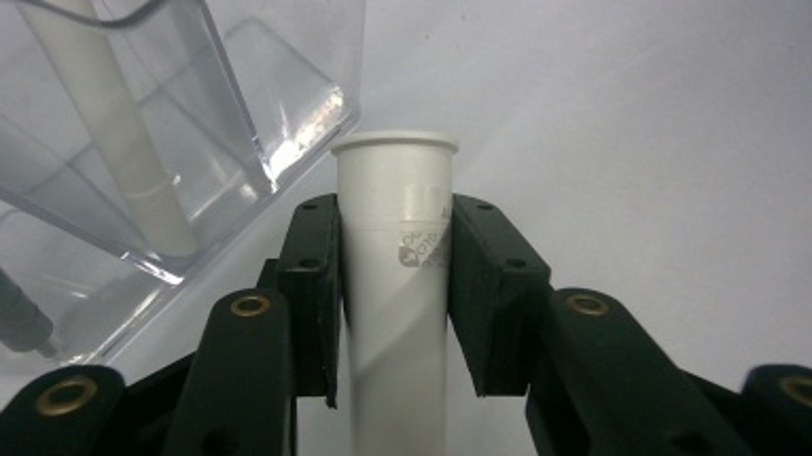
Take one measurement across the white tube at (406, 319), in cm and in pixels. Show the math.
Actual size ≈ 1.9 cm
Edge pixels: (348, 319), (446, 319)
Apparent size = 446 − 348 = 98 px
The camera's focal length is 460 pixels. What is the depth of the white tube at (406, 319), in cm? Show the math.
Distance from the camera = focal length × actual size / apparent size = 460 × 1.9 / 98 = 8.9 cm
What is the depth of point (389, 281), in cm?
8.5
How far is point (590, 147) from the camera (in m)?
0.158
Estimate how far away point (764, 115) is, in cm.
16.1
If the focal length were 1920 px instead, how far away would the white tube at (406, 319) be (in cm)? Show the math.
Distance from the camera = focal length × actual size / apparent size = 1920 × 1.9 / 98 = 37.2 cm
